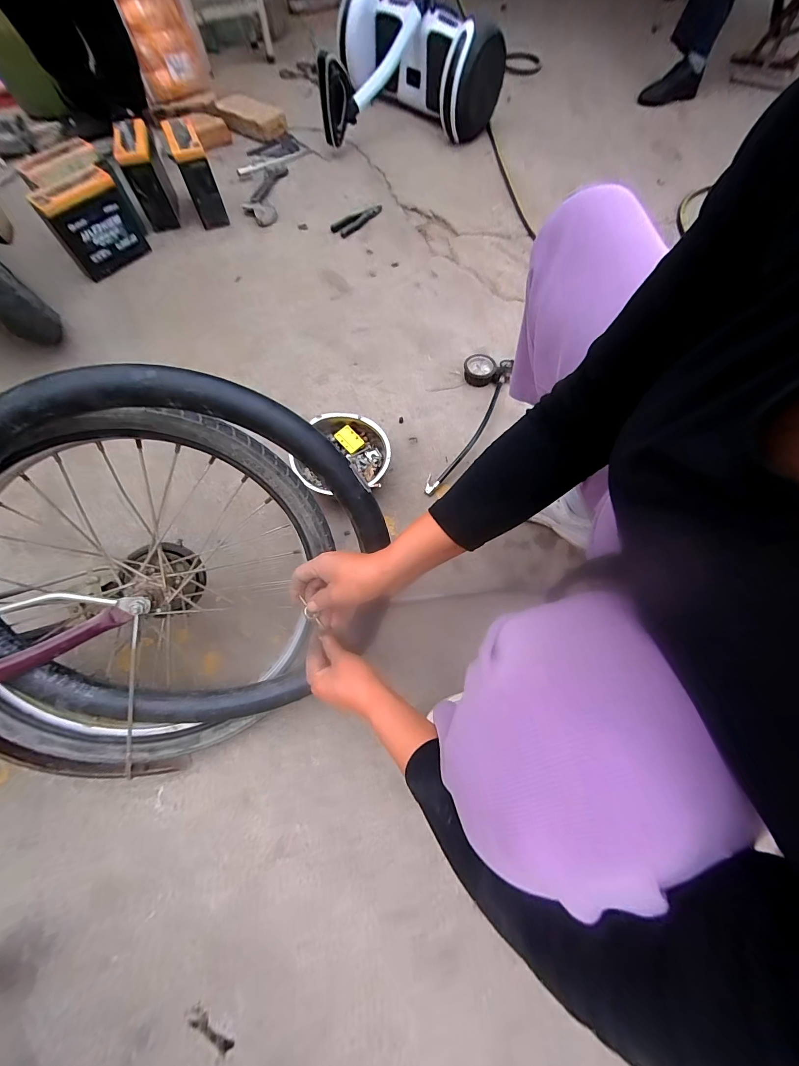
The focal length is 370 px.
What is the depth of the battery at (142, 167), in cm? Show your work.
Endpoints: (123, 121), (167, 231)
True size ≈ 31.8 cm
Apparent size = √((167 − 123)² + (231 − 121)²) = 118 px
Distance = focal length × true size ÷ apparent size = 370 × 31.8 ÷ 118 = 99.7 cm
